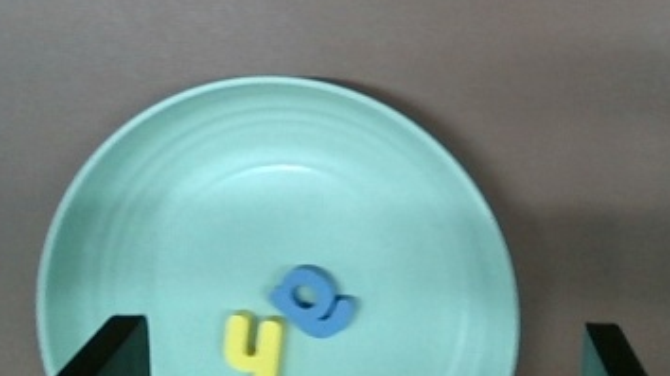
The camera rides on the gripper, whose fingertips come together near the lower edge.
What translation of the gripper, in its own frame, lands the fingertips on the green plate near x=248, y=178, in inches? Reply in plain English.
=> Go 2.4in left, 0.2in up and 6.1in forward.
